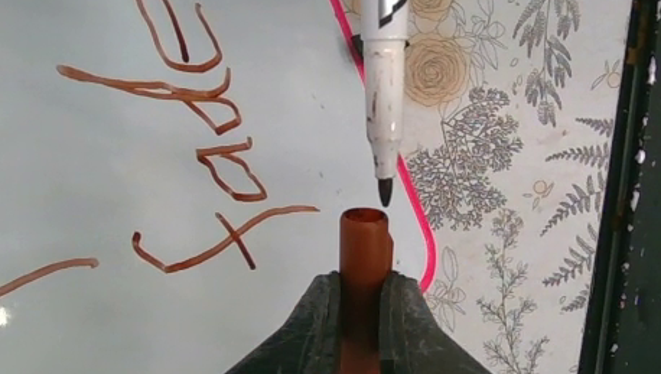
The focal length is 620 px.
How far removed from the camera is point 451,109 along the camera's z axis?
0.35 metres

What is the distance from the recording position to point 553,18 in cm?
34.2

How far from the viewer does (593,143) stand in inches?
13.59

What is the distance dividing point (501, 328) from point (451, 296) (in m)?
0.04

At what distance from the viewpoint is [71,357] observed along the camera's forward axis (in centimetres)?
20.2

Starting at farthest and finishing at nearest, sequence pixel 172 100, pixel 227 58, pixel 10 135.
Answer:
pixel 227 58
pixel 172 100
pixel 10 135

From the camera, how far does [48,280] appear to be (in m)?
0.20

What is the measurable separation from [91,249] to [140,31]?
0.09 m

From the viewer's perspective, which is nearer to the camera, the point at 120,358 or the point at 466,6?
the point at 120,358

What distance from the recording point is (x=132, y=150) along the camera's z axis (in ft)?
0.76

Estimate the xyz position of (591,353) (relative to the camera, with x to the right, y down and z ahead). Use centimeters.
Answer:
(15.5, 9.9, 35.3)

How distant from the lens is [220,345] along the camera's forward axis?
0.775 ft

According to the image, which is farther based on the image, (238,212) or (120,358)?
(238,212)

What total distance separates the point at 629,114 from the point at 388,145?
26.6 centimetres

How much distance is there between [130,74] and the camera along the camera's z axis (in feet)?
0.78

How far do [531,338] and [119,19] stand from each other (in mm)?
274

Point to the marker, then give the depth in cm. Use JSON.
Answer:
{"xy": [384, 5], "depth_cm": 12.4}

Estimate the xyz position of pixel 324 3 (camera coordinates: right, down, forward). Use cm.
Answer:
(-0.3, -9.2, 31.6)

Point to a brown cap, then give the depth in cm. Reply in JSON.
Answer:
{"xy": [362, 238], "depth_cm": 13.5}
